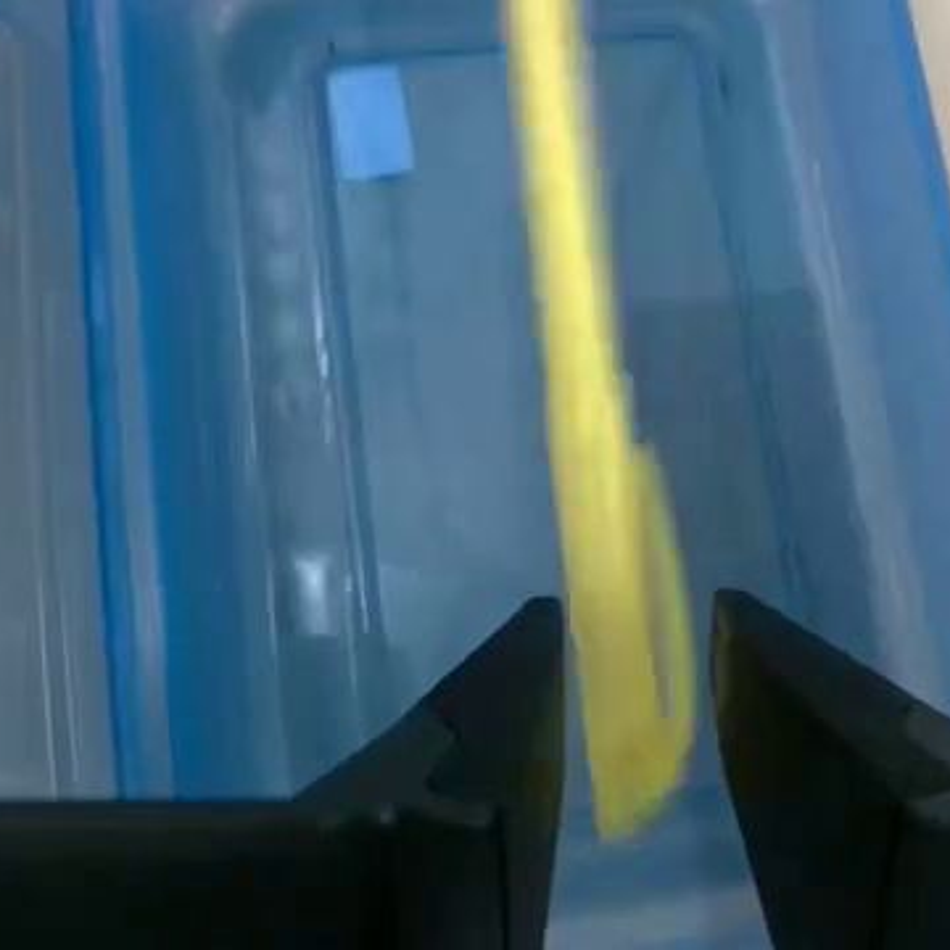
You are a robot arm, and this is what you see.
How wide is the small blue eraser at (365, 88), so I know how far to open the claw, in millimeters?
16 mm
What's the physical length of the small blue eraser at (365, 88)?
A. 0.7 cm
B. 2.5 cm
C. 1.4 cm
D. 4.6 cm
B
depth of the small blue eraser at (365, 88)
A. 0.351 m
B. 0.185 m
B
